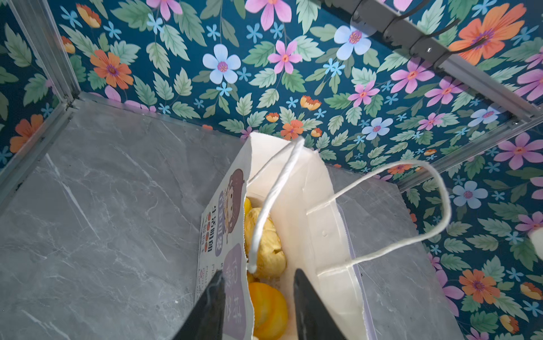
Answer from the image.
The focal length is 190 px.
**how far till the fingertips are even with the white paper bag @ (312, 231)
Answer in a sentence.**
Looking down the gripper's axis, the fingertips are behind the white paper bag @ (312, 231) by 12.7 cm.

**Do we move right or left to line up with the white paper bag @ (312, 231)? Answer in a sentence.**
For alignment with the white paper bag @ (312, 231), the direction of travel is right.

